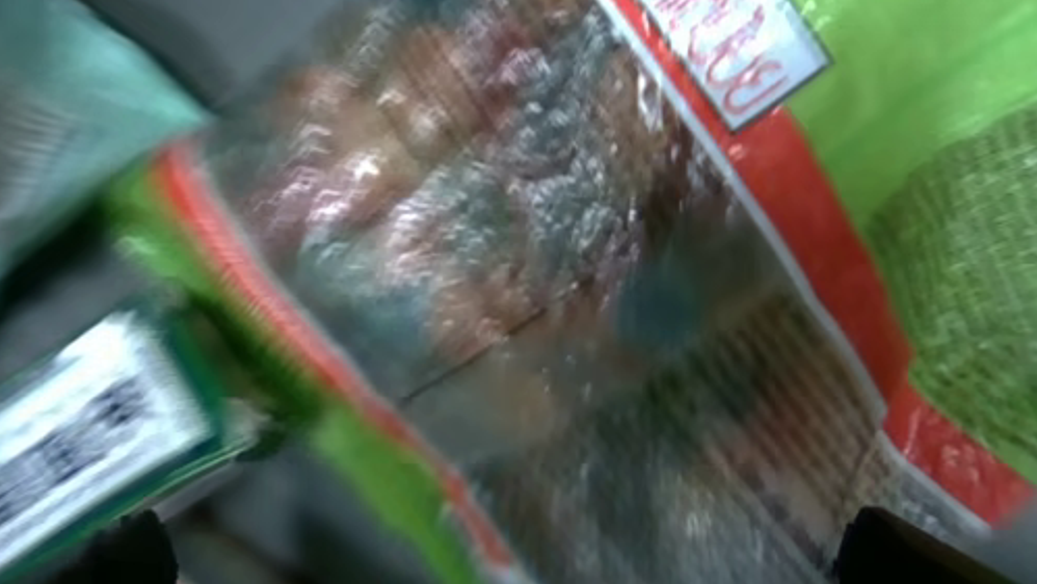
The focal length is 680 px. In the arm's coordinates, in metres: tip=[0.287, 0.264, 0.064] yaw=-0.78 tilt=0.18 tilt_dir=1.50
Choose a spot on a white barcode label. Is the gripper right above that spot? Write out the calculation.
White barcode label: pixel (13, 476)
Where the gripper would land: (533, 401)
Offset right in the image ≈ -0.092 m
Offset up in the image ≈ -0.007 m
Image right, in the arm's axes = (cos(yaw), sin(yaw)) = (cos(-0.78), sin(-0.78)) = (0.711, -0.703)
Image up, in the arm's axes = (-sin(yaw), cos(yaw)) = (0.703, 0.711)
Move = offset right × image right + offset up × image up = -0.092 × (0.711, -0.703) + (-0.007) × (0.703, 0.711) = (-0.070, 0.060) m
Goal = tip + move = (0.287, 0.264) + (-0.070, 0.060) = (0.217, 0.324) m
Distance to move = √((-0.070)² + 0.060²) = 0.092 m
Lined up (within 0.02 m)? 0.092 ≥ 0.02, so no
